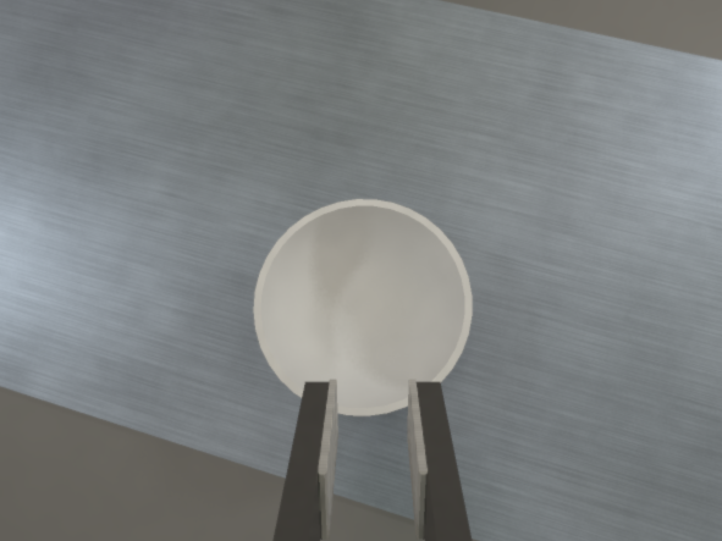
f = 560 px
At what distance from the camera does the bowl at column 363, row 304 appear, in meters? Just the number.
0.26
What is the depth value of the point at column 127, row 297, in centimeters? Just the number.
27
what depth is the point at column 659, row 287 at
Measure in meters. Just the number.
0.25
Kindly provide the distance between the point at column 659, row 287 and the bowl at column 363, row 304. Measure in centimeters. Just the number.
13
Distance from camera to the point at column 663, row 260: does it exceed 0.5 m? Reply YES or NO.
NO
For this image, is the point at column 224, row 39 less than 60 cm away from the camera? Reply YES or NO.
YES
